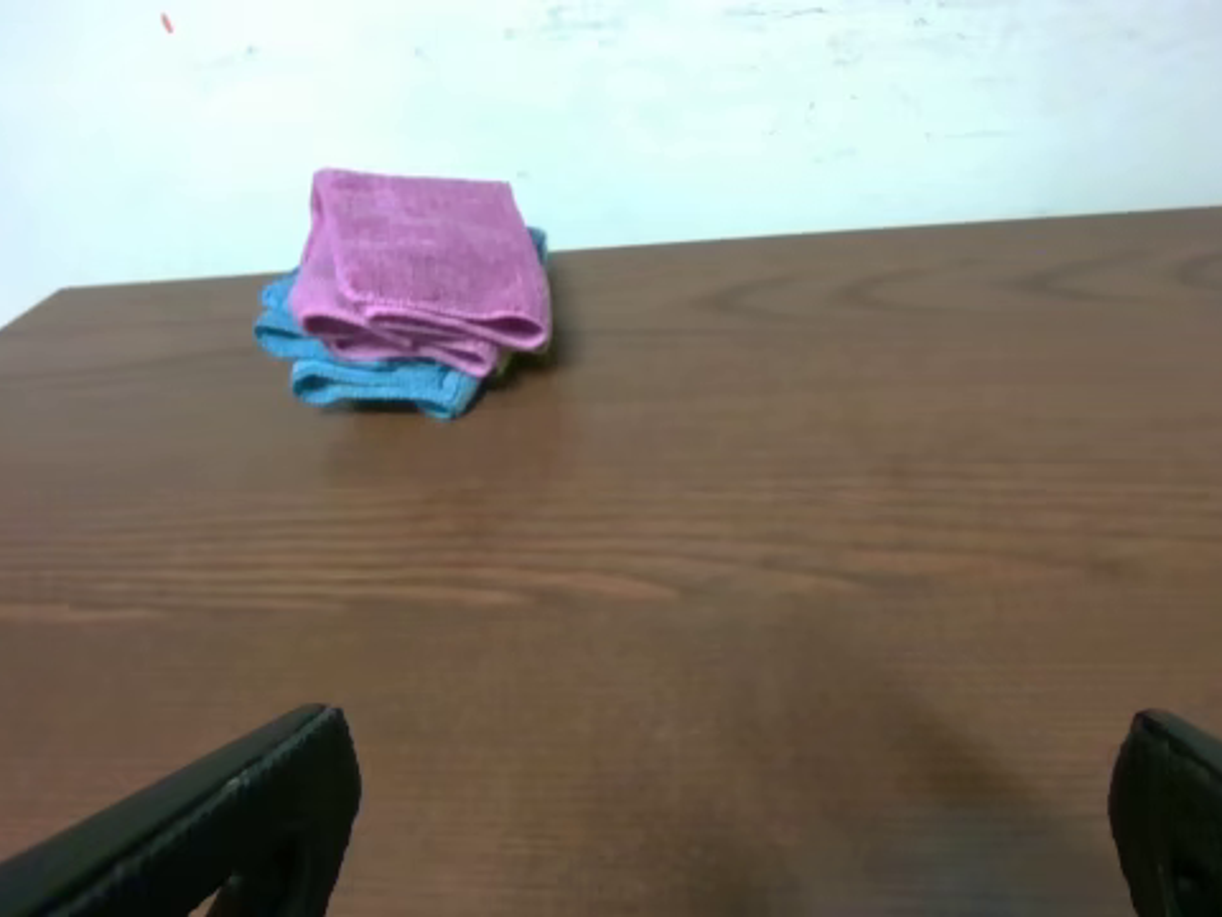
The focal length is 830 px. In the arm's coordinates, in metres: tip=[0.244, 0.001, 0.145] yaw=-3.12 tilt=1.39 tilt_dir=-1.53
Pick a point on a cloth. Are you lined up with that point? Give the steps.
Cloth: at (423, 271)
Going straight down, the gripper lands: below the picture
Error right in the picture ≈ -0.161 m
Error up in the picture ≈ 0.340 m
Picture right, in the arm's axes = (cos(yaw), sin(yaw)) = (cos(-3.12), sin(-3.12)) = (-1.000, -0.022)
Picture up, in the arm's axes = (-sin(yaw), cos(yaw)) = (0.022, -1.000)
Move = error right · picture right + error up · picture up = -0.161 · (-1.000, -0.022) + 0.340 · (0.022, -1.000) = (0.168, -0.336) m
Target = tip + move = (0.244, 0.001) + (0.168, -0.336) = (0.412, -0.335) m
Length of the move = √(0.168² + (-0.336)²) = 0.376 m
Lined up (within 0.02 m)? 0.376 ≥ 0.02, so no
